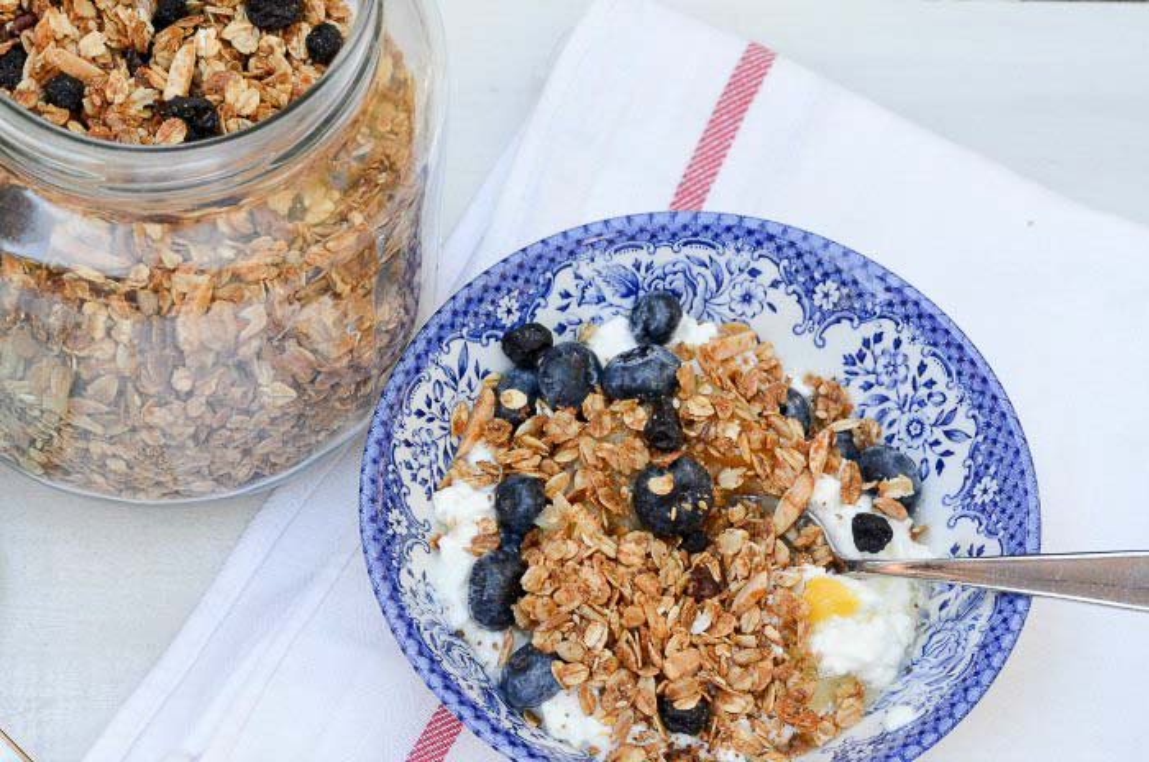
<question>how long the blueberry at column 642, row 373 is, in inches?</question>
<answer>Maybe 0.7 inches.</answer>
<question>What's the camera's distance to the blueberry at column 642, row 373, in inches?</question>
<answer>20.4 inches.</answer>
